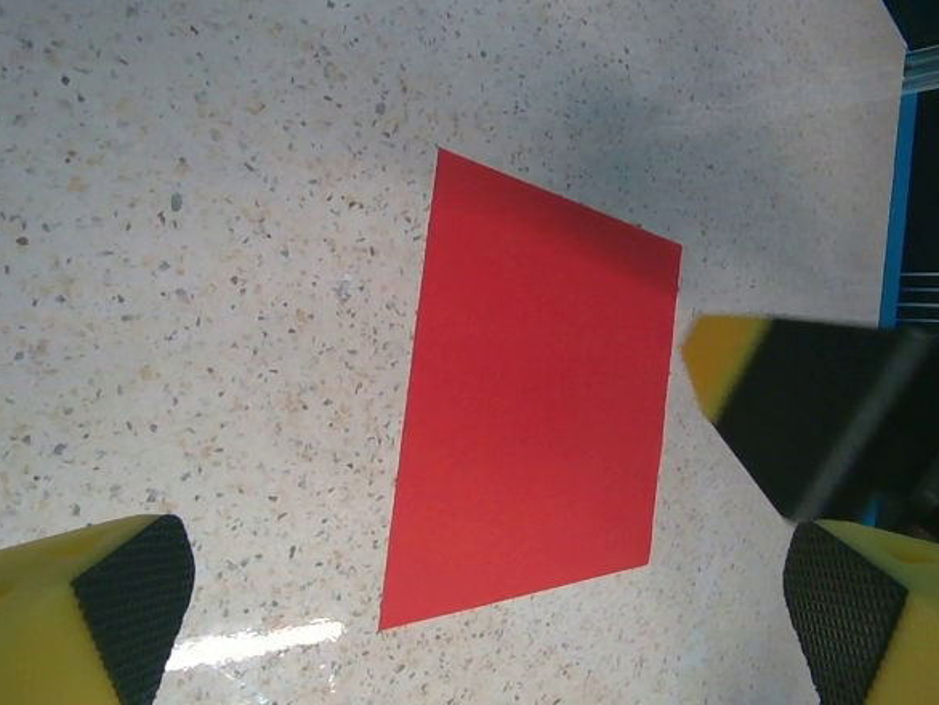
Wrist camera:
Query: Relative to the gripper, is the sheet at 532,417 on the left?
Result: No
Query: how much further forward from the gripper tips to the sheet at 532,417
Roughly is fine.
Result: 18 cm
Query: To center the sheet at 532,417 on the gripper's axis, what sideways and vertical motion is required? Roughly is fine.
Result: 2 cm to the right, 11 cm down
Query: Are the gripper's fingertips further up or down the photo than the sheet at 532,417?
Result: Down
